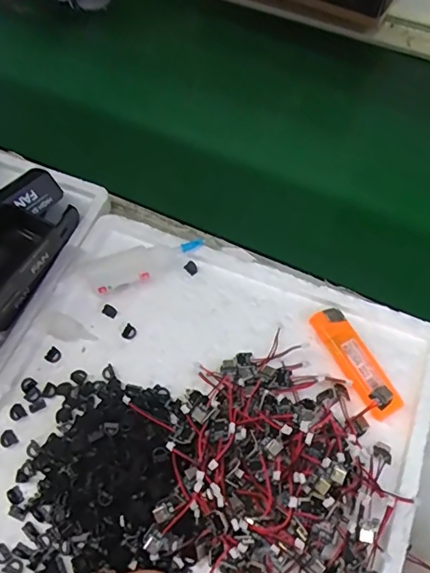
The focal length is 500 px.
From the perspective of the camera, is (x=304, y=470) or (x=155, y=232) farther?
(x=155, y=232)

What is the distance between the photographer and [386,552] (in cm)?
28.6

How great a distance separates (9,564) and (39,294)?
0.172 metres

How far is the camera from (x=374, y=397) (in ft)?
1.061

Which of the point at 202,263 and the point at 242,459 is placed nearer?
the point at 242,459

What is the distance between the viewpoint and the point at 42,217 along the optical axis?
37.2cm

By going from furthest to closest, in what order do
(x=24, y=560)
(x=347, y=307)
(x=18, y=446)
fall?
(x=347, y=307), (x=18, y=446), (x=24, y=560)

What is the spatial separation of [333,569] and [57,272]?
0.880 ft

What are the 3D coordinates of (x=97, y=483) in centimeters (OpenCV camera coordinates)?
(-7.0, 11.8, 30.0)

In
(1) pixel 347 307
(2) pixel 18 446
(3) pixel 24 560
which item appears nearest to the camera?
(3) pixel 24 560

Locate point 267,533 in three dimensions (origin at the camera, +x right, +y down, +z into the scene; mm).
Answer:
(29, 136, 277)

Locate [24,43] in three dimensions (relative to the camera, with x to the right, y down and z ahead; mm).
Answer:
(-279, -357, 726)

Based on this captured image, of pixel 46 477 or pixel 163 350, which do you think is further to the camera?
pixel 163 350

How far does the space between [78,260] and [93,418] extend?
122 millimetres

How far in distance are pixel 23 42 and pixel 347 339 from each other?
2.168 feet

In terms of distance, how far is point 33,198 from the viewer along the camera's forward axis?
371mm

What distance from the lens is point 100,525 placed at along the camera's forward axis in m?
0.293

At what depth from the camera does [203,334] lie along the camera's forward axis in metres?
0.354

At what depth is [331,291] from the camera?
364 mm

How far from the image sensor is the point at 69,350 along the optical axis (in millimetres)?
348

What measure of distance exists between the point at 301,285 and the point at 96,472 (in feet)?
0.620

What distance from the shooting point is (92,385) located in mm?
337

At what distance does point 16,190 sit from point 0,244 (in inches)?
1.79
